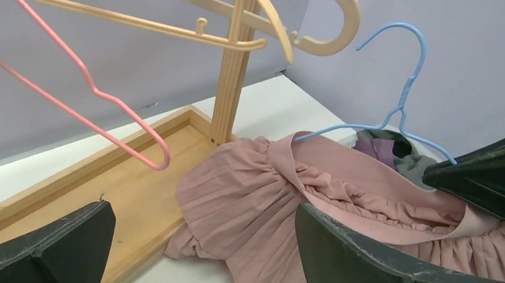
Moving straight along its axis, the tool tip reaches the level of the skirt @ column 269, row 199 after 16 cm.
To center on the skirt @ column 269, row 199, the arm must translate right.
